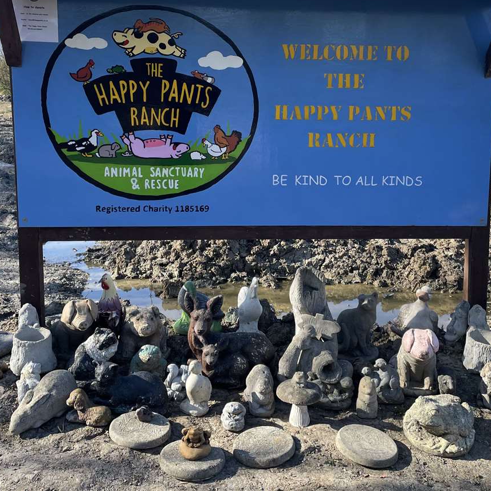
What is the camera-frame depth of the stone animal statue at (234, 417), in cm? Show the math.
Opposite edges: (233, 401), (233, 432)
Physical size across the view ≈ 23.0 cm
Size in pixels = 432 - 401 = 31 px
Focal length ≈ 530 px
Depth = focal length * physical size / size in pixels = 530 * 23.0 / 31 = 393.2 cm
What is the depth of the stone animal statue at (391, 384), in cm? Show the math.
Opposite edges: (382, 358), (392, 405)
Physical size across the view ≈ 37.6 cm
Size in pixels = sqrt((392 - 382)^2 + (405 - 358)^2) = 48 px
Depth = focal length * physical size / size in pixels = 530 * 37.6 / 48 = 415.2 cm
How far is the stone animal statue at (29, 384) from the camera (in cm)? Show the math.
Opposite edges: (36, 363), (19, 403)
Physical size across the view ≈ 34.7 cm
Size in pixels = sqrt((36 - 19)^2 + (403 - 363)^2) = 43 px
Depth = focal length * physical size / size in pixels = 530 * 34.7 / 43 = 427.7 cm
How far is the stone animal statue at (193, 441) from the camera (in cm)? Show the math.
Opposite edges: (194, 426), (194, 460)
Physical size across the view ≈ 22.8 cm
Size in pixels = 460 - 426 = 34 px
Depth = focal length * physical size / size in pixels = 530 * 22.8 / 34 = 355.4 cm
